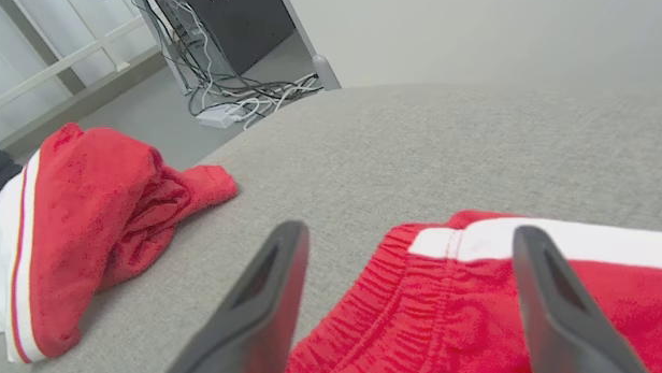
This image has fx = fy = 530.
**Question:** At what distance from the camera does the point at column 278, row 210 appear (m)? Round it. Reply in plain English.
**Answer:** Depth: 0.3m.

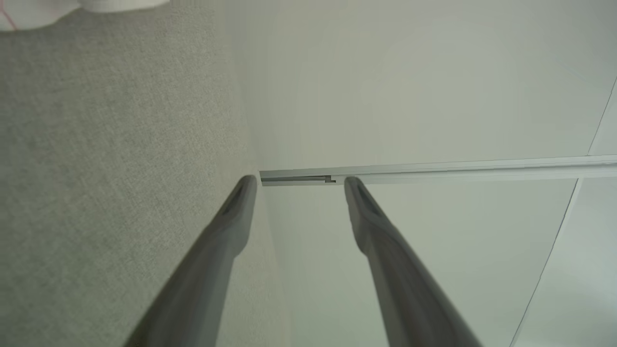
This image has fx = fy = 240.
**Question:** At what distance from the camera does the point at column 154, row 152 appear (m)? Round it. Reply in plain English.
**Answer:** Depth: 0.2m.

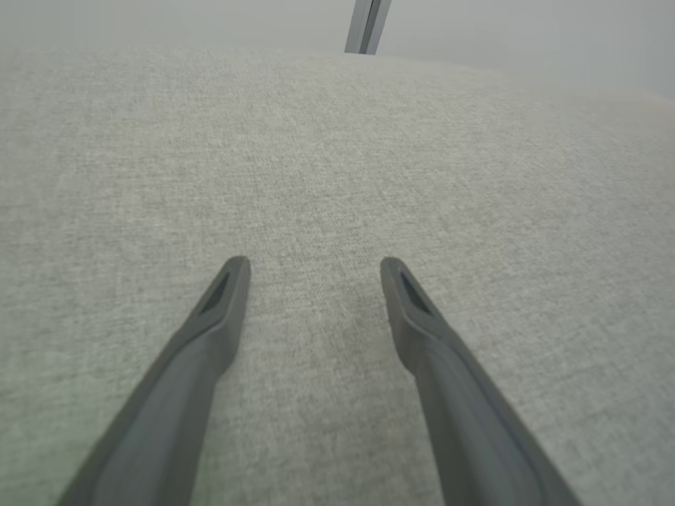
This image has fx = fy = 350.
**Question:** At what distance from the camera does the point at column 564, row 55 appear (m)? Round it. Reply in plain English.
**Answer:** Depth: 0.7m.

